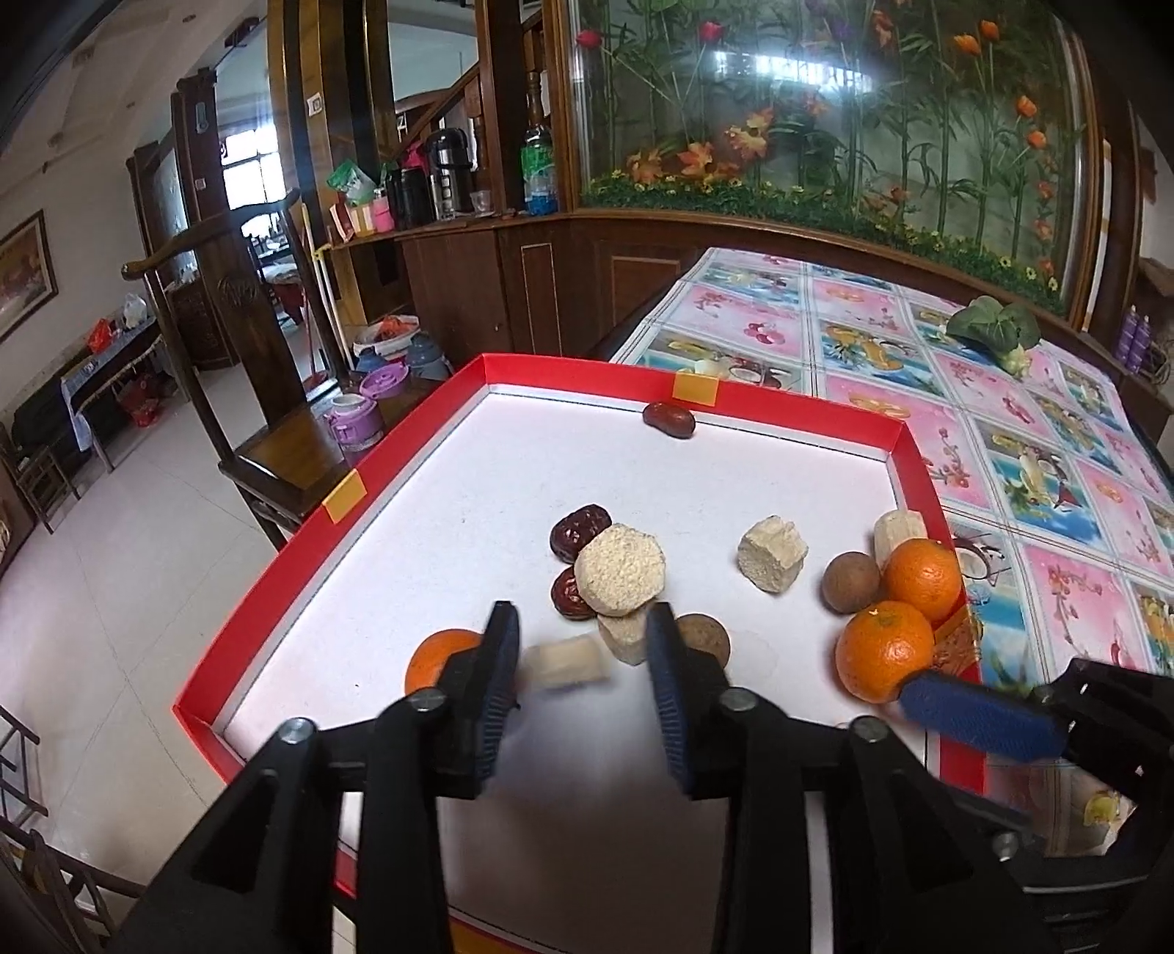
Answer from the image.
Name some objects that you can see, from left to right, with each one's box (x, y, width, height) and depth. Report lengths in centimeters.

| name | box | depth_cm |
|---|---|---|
| dark wooden chair | [123, 190, 226, 360] | 70.1 |
| red and white tray | [174, 355, 777, 599] | 10.3 |
| purple plastic container | [325, 394, 59, 60] | 45.2 |
| purple plastic container | [360, 362, 49, 39] | 48.9 |
| black thermos | [390, 167, 45, 63] | 123.8 |
| brown round nut | [550, 504, 62, 60] | 17.2 |
| brown round nut | [551, 567, 45, 54] | 15.1 |
| round beige cracker | [575, 524, 91, 92] | 13.7 |
| beige block | [597, 601, 55, 65] | 13.7 |
| brown round nut | [642, 402, 54, 38] | 23.5 |
| brown round nut | [676, 613, 55, 56] | 13.0 |
| beige block | [737, 515, 71, 79] | 14.8 |
| brown round nut | [821, 552, 60, 62] | 13.9 |

